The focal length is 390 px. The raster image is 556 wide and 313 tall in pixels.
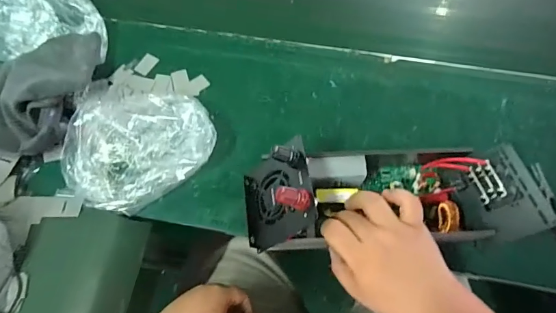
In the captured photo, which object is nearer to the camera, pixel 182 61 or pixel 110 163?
pixel 110 163

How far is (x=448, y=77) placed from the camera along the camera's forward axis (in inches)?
21.70

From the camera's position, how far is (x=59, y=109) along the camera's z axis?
502 mm

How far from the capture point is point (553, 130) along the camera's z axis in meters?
0.510

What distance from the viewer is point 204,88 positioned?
550 mm

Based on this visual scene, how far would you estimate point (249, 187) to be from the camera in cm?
44.3

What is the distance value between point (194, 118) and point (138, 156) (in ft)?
0.314

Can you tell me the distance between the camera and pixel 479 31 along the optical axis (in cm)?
158.4

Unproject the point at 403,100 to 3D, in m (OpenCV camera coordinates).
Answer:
(0.172, -0.078, 0.529)

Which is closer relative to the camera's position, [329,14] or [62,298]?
[62,298]

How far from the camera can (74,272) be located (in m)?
0.472

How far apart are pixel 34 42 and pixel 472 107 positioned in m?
0.615

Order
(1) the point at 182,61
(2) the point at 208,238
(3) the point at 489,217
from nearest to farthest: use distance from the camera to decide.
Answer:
(3) the point at 489,217 → (1) the point at 182,61 → (2) the point at 208,238

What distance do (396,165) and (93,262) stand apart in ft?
1.277

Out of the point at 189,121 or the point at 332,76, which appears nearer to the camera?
the point at 189,121

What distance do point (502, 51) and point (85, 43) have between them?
166.7cm

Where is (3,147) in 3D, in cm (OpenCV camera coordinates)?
(-34.7, -1.2, 49.3)

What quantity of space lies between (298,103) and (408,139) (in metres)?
0.153

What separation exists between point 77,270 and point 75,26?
325mm

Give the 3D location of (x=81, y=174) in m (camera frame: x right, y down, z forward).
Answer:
(-0.245, 0.022, 0.487)

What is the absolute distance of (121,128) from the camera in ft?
1.630

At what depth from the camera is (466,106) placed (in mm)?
526

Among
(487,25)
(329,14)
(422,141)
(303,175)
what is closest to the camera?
(303,175)
